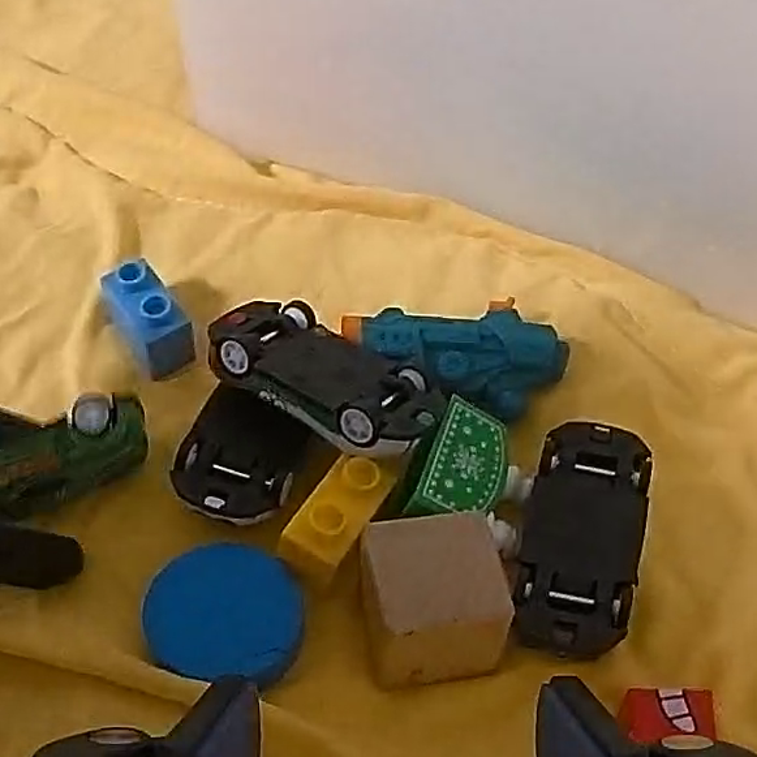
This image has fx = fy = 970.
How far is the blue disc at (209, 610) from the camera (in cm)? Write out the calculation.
Real size ≈ 4.0 cm
Endpoints: (141, 603), (304, 622)
Size in the image = √((304 - 141)² + (622 - 603)²) = 164 px
Distance = focal length × real size / size in the image = 970 × 4.0 / 164 = 23.7 cm
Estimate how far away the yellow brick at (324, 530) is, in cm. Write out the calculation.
Real size ≈ 3.3 cm
Endpoints: (298, 568), (374, 462)
Size in the image = √((374 - 298)² + (568 - 462)²) = 130 px
Distance = focal length × real size / size in the image = 970 × 3.3 / 130 = 24.6 cm
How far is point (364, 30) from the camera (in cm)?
27.9
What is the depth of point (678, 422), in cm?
27.1
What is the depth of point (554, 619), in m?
0.22
